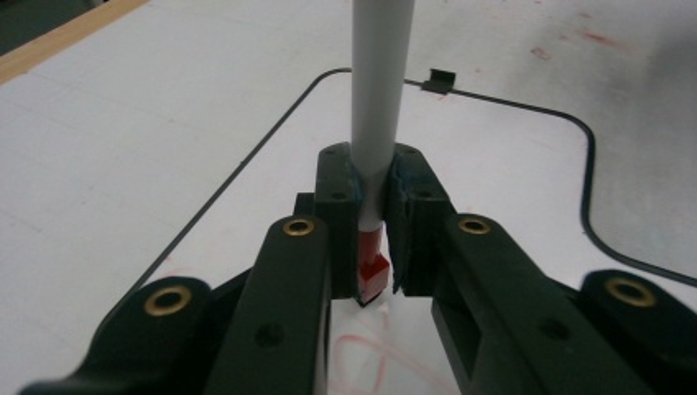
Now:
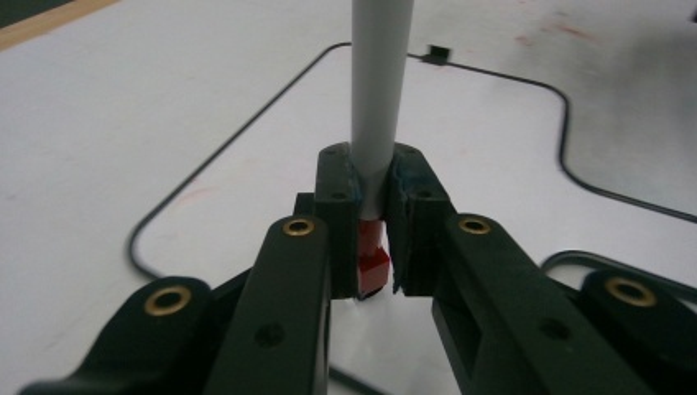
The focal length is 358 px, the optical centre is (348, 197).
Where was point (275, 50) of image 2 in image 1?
[262, 80]
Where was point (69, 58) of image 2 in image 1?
[48, 101]
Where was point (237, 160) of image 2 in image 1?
[214, 229]
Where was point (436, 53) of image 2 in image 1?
[439, 78]
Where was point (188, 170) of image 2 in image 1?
[162, 240]
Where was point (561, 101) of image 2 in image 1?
[586, 136]
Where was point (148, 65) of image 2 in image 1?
[128, 105]
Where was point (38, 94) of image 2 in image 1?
[13, 148]
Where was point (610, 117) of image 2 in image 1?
[644, 153]
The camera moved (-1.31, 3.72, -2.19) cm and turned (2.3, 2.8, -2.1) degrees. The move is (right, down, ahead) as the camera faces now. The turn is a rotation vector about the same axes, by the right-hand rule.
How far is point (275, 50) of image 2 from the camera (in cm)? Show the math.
Same point in image 1: (262, 80)
Lens distortion: small
With the camera's turn undone = (262, 80) rotated by (-2.3, -2.8, 2.1) degrees = (249, 91)
Shift in y = 91 − 50 = 41 px
Pixels from centre = 91 − 197 = -106 px
Depth = (focal length × move down − pixels from centre × move ahead) / shift = (358 × 3.72 − (-106) × (-2.19)) / 41 = (1331.76 − 232.14) / 41 = 1099.62 / 41 = 26.8 cm
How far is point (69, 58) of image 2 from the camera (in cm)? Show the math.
Same point in image 1: (48, 101)
Lens distortion: small
With the camera's turn undone = (48, 101) rotated by (-2.3, -2.8, 2.1) degrees = (24, 101)
Shift in x = 24 − 69 = -45 px
Pixels from centre = 24 − 348 = -324 px
Depth = (focal length × move right − pixels from centre × move ahead) / shift = (358 × (-1.31) − (-324) × (-2.19)) / (-45) = (-468.98 − 709.56) / (-45) = -1178.54 / (-45) = 26.2 cm
